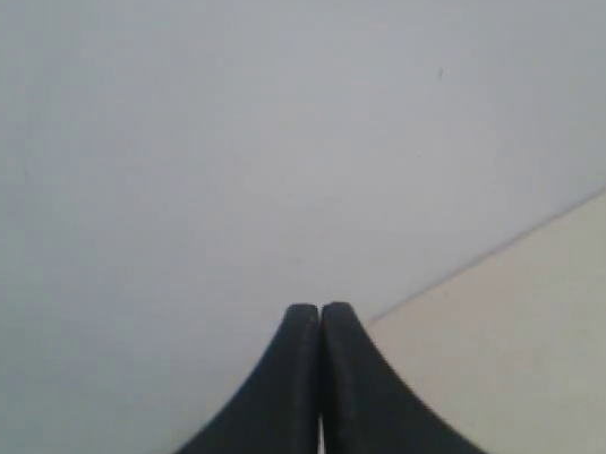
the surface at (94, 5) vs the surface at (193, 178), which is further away The surface at (193, 178).
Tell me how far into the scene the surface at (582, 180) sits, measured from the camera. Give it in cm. ~38.8 cm.
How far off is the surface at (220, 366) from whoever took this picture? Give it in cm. ~73.7 cm.
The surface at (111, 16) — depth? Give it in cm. ~31.2 cm.
